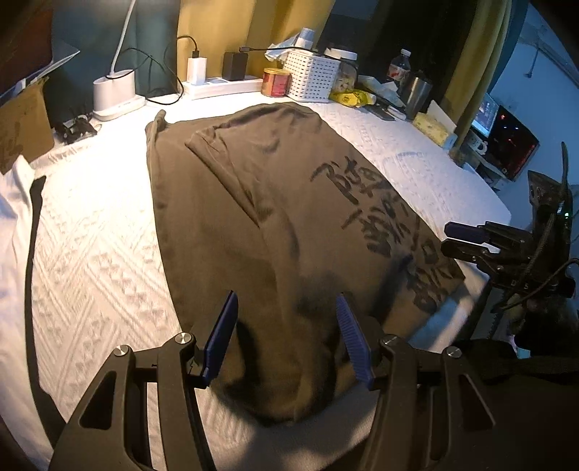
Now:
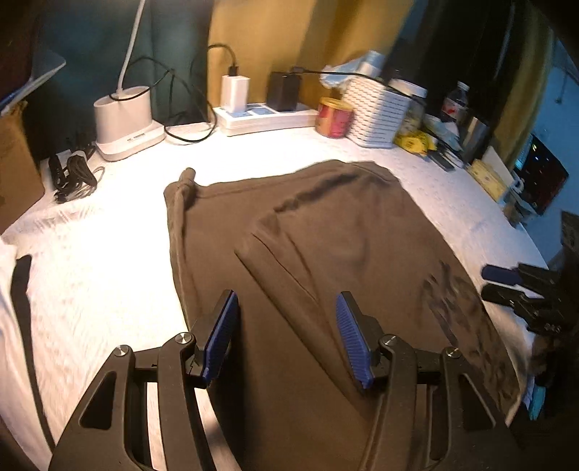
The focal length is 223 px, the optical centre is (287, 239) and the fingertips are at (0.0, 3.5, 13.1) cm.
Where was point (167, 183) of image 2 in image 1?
[147, 124]
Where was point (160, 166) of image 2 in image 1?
[142, 120]
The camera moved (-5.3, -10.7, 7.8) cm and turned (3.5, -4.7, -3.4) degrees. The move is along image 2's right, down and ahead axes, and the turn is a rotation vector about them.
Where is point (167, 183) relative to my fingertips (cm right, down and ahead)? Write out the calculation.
Same point in image 1: (147, 124)
Lens distortion: too large to triangulate
Estimated depth ≈ 20.1 cm
Right of the camera ≈ -12.3 cm
Down from the camera ≈ -5.8 cm
From the fingertips = (right, down, depth) - fingertips = (-12.3, -5.8, 20.1) - (0.0, 3.5, 13.1) = (-12.3, -9.3, 7.0) cm
Between the fingers? no
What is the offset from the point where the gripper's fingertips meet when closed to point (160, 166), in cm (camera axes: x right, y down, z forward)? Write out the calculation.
Same point in image 1: (142, 120)
Lens distortion: too large to triangulate
Estimated depth ≈ 21.6 cm
Right of the camera ≈ -14.5 cm
Down from the camera ≈ -8.4 cm
From the fingertips = (right, down, depth) - fingertips = (-14.5, -8.4, 21.6) - (0.0, 3.5, 13.1) = (-14.5, -11.9, 8.5) cm
Between the fingers? no
